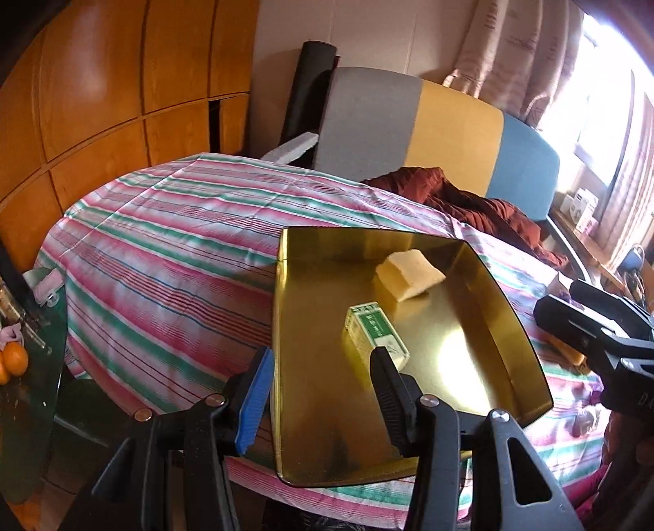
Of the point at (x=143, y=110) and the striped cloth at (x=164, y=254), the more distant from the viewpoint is the point at (x=143, y=110).
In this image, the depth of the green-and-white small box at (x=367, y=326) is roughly 230 mm.
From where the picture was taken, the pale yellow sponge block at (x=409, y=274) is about 291 mm away.
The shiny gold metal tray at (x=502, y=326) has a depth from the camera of 256 mm.
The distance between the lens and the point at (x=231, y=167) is 553 mm.
